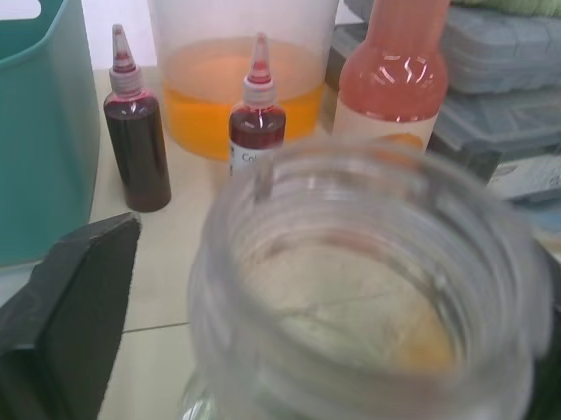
Question: After mirroring the image horizontally, which of the two has the larger x coordinate, the white cap near (126, 79) or the juice bottle near (393, 84)?
Answer: the white cap

Question: If every pixel's x is replaced by image width minus x, does the white cap near (126, 79) then sit to the right or left of the juice bottle near (393, 84)?
Answer: right

Question: Does dragging the small red-filled dropper bottle near (133, 114) leftward take it away from the middle of the image?
Answer: yes

Question: If this photo were printed mirror-reversed across a two-page spread, which page would the small red-filled dropper bottle near (133, 114) be on, left or right?
Answer: right

